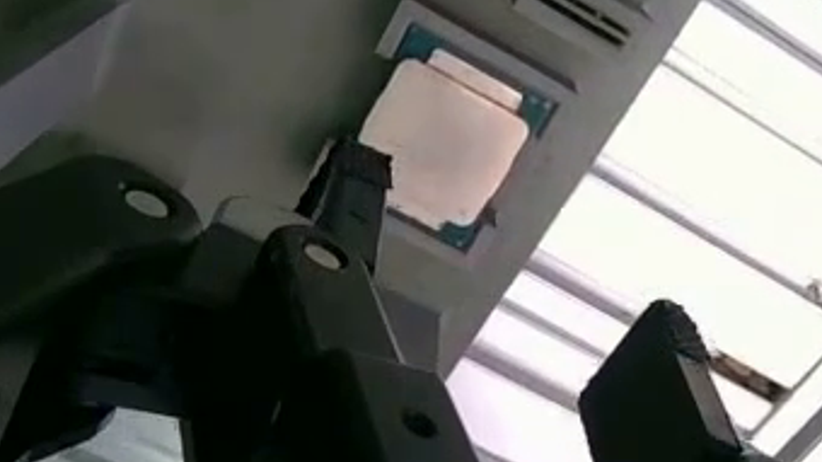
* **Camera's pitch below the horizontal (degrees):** 64°
